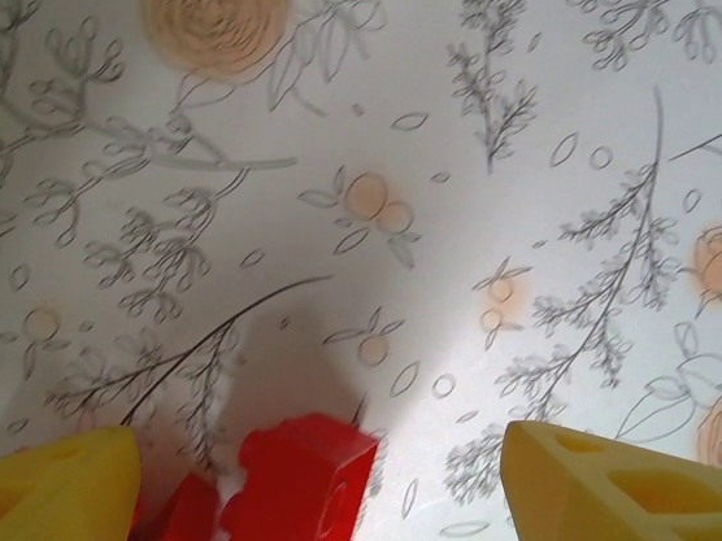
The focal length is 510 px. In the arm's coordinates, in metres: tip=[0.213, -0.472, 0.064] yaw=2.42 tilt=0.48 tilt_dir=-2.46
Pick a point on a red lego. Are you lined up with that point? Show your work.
Red lego: pixel (290, 520)
Going straight down, the gripper lands at: (304, 390)
Error right in the picture ≈ -0.006 m
Error up in the picture ≈ -0.022 m
Picture right, in the arm's axes = (cos(yaw), sin(yaw)) = (cos(2.42), sin(2.42)) = (-0.751, 0.661)
Picture up, in the arm's axes = (-sin(yaw), cos(yaw)) = (-0.661, -0.751)
Move = error right · picture right + error up · picture up = -0.006 · (-0.751, 0.661) + (-0.022) · (-0.661, -0.751) = (0.019, 0.013) m
Goal = tip + move = (0.213, -0.472) + (0.019, 0.013) = (0.232, -0.459) m
Length of the move = √(0.019² + 0.013²) = 0.023 m
Lined up (within 0.02 m)? 0.023 ≥ 0.02, so no
